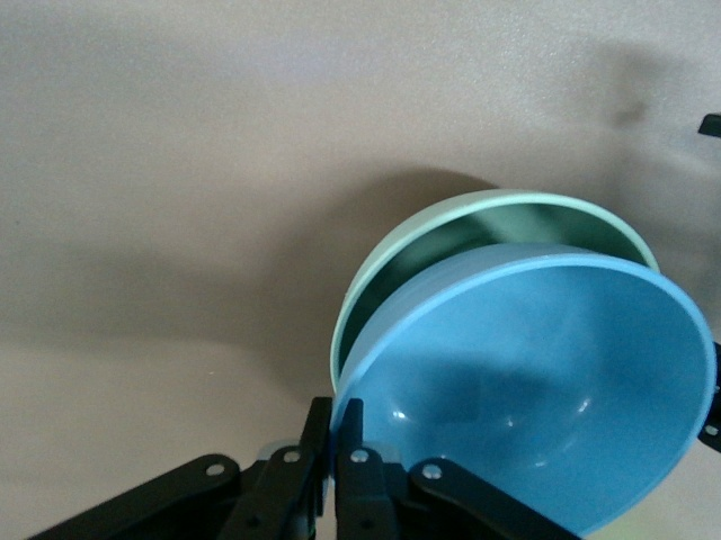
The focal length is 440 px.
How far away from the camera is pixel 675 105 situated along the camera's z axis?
0.613 ft

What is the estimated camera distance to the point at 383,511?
3.52 inches

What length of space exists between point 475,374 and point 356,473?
0.328 ft

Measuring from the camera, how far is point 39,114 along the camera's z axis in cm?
16.8

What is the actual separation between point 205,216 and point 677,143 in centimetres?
21.3

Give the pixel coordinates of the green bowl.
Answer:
(473, 219)

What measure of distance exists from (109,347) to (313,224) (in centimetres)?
12.1

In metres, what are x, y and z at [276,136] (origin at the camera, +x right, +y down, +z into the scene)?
(-0.036, -0.057, 0.179)

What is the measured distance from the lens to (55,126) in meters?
0.17

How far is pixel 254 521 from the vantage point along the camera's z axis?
0.09 m

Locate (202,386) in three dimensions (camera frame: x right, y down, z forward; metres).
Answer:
(-0.086, 0.059, 0.231)

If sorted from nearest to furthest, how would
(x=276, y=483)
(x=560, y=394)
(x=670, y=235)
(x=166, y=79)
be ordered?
(x=276, y=483) → (x=166, y=79) → (x=560, y=394) → (x=670, y=235)

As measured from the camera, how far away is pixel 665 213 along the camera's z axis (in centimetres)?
20.9

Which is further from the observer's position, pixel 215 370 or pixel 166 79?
pixel 215 370

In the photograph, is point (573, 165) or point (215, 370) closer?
point (573, 165)

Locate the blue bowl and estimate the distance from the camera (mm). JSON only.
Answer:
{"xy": [541, 383], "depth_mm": 193}

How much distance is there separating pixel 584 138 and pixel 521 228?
53 millimetres

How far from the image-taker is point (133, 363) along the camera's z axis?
8.71 inches

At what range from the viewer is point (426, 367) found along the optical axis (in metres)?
0.19
